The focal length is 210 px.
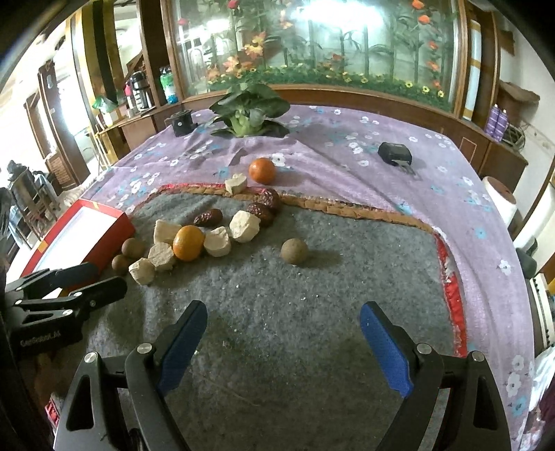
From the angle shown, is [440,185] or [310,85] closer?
[440,185]

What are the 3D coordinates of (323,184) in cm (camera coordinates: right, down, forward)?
(5.5, -7.9, 25.9)

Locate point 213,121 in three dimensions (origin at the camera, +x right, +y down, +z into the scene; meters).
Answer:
(-0.127, -0.241, 0.349)

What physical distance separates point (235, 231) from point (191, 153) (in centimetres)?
28.2

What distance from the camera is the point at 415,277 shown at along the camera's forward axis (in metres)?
0.161

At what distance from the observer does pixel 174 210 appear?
0.810 feet

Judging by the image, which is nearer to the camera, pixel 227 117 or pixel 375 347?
pixel 375 347

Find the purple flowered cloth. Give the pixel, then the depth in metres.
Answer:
(347, 146), 0.340 metres

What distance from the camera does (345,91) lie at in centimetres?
89.6

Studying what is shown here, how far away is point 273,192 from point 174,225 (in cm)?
10.7

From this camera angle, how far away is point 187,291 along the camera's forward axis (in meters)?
0.173

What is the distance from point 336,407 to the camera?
0.356 feet

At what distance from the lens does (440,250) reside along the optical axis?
16.7 centimetres

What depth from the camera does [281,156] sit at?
29.3 cm

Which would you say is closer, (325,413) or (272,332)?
(325,413)

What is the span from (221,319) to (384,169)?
0.984ft

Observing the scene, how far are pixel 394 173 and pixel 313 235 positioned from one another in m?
0.187

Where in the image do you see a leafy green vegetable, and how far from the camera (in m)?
(248, 111), 0.326 m

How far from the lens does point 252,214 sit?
19.1 centimetres
